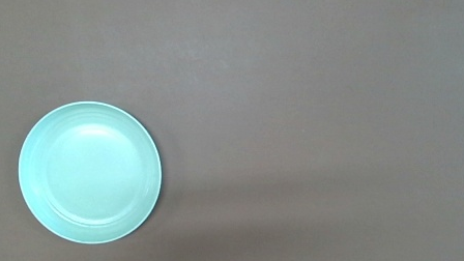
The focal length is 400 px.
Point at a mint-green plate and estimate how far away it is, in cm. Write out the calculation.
Pixel: (89, 157)
Opposite edges: (19, 172), (161, 172)
Span in pixels = 161 - 19 = 142 px
Real span ≈ 20.0 cm
Depth = focal length * real span / span in pixels = 400 * 20.0 / 142 = 56.3 cm
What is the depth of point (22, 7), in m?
0.551
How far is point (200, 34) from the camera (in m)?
0.546
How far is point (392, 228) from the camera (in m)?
0.568
